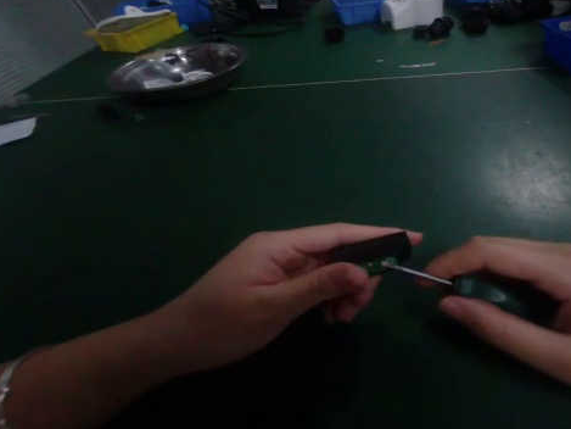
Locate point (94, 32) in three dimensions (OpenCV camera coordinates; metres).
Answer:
(-0.375, -0.465, 0.738)

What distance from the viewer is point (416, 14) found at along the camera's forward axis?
0.56m

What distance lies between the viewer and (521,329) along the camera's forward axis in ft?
0.57

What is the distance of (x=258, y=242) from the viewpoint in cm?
22.7

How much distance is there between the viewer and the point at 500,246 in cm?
18.2

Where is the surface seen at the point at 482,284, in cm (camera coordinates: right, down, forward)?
(10.1, 4.9, 19.7)

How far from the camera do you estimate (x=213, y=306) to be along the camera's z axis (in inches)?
8.84

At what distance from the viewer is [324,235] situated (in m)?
0.22

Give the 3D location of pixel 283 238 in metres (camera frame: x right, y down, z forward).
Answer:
(0.000, 0.017, 0.226)

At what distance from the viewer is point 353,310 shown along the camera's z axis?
22.7 centimetres

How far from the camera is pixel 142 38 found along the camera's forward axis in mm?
743

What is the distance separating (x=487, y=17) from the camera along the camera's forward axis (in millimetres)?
513
